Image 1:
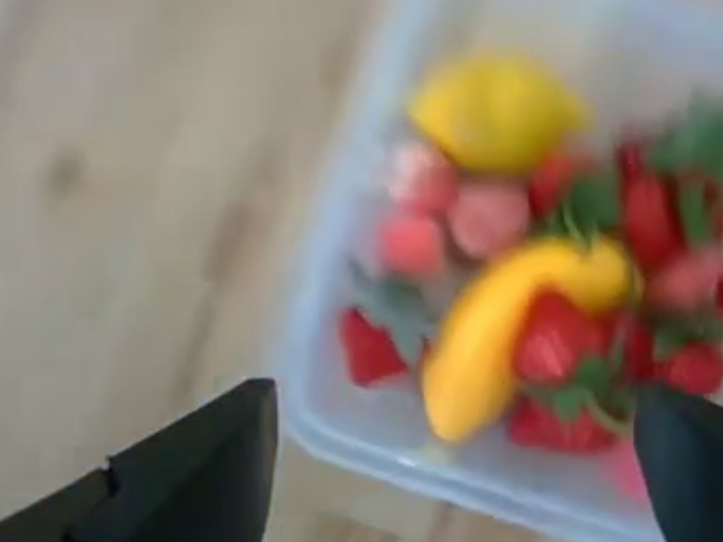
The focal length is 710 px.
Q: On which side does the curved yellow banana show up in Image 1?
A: Right.
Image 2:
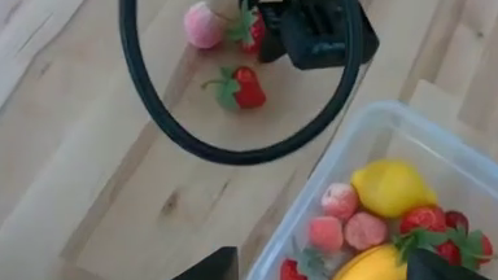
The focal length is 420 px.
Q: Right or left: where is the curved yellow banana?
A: Right.
